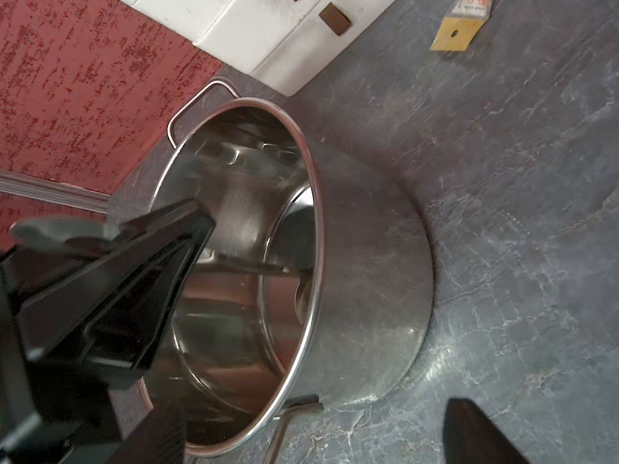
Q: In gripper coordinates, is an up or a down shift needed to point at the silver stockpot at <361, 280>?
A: down
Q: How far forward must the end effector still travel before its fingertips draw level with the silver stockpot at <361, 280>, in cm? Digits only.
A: 16.0
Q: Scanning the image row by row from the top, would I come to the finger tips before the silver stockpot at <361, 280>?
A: no
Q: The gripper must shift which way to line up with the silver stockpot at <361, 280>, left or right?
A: right
